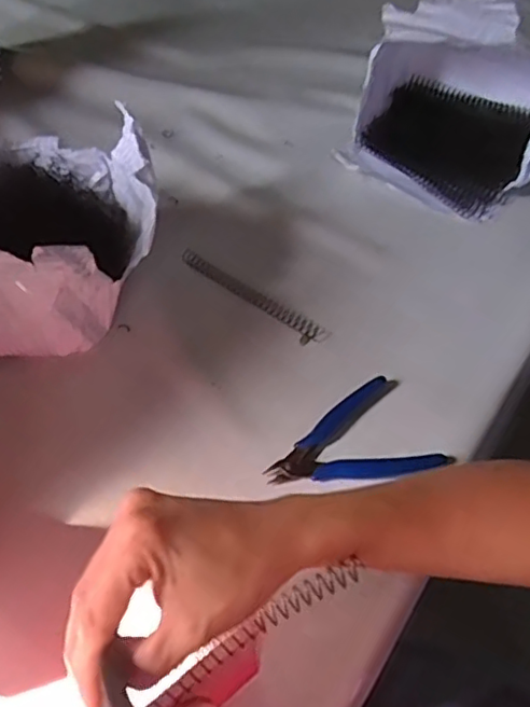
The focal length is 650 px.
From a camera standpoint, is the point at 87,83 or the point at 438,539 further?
the point at 87,83

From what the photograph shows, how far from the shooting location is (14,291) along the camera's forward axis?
475 millimetres

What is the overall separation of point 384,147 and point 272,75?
20.8cm

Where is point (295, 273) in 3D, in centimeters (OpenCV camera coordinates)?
(2.8, -7.5, 60.9)

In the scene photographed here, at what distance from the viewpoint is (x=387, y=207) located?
0.669 m

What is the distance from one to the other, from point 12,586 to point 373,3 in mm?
988

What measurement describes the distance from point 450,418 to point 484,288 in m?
0.144

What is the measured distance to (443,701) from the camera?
1.578ft

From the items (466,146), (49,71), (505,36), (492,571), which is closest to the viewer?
(492,571)

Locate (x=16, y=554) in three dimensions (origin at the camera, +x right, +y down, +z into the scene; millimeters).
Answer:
(-160, 129, 419)

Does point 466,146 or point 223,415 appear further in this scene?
point 466,146

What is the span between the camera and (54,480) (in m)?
0.455

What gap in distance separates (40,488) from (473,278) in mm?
411

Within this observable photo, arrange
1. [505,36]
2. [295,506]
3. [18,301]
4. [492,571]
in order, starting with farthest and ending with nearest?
[505,36] → [18,301] → [492,571] → [295,506]

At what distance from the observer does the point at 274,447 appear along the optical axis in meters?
0.473

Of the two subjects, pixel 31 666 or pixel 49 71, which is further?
pixel 49 71

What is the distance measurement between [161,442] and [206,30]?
68.4 cm

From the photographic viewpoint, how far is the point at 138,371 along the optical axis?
1.707 feet

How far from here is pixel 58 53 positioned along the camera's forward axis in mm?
847

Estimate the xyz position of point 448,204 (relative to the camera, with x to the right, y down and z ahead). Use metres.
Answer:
(0.186, -0.152, 0.669)

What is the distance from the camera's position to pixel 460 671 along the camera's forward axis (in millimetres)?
496

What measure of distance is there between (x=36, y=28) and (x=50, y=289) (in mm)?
700

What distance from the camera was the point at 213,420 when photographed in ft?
1.602
